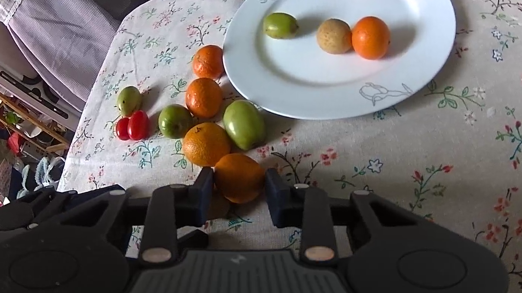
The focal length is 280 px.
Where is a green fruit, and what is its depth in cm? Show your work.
Position in the image: (244, 124)
Edges: (232, 103), (257, 145)
Apparent size = sqrt((257 - 232)^2 + (145 - 103)^2) = 49 px
Actual size: about 3.4 cm
Distance from the camera = focal length * actual size / apparent size = 280 * 3.4 / 49 = 19.4 cm
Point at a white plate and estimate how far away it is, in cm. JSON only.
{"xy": [289, 78], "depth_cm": 20.6}
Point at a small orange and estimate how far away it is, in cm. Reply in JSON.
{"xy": [370, 37], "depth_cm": 16.3}
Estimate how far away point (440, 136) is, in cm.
13.2
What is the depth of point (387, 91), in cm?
15.3
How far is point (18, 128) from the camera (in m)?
0.85
